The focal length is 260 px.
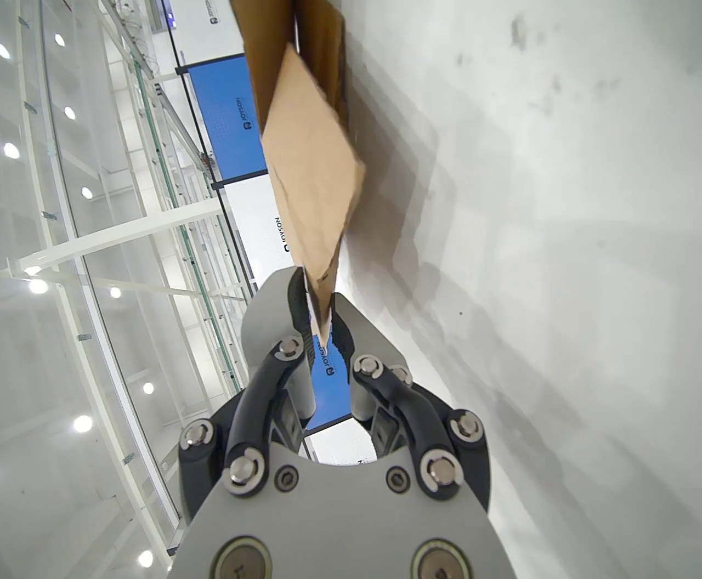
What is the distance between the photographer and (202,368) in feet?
22.171

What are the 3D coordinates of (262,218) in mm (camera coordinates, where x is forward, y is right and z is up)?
(2702, -820, 806)

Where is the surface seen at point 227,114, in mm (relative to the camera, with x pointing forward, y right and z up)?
(2688, -1212, 1922)

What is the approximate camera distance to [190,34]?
103.71 inches

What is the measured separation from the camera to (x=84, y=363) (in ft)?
10.411

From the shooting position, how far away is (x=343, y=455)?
2.728 meters

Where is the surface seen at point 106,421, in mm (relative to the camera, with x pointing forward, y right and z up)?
(3212, -3062, -1626)

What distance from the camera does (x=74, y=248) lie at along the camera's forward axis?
2.581 metres

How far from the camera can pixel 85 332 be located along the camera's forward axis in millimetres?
3333

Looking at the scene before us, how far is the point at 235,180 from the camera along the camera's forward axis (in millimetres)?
2668

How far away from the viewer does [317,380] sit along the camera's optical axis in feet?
8.924

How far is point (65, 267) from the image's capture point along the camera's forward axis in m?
3.233
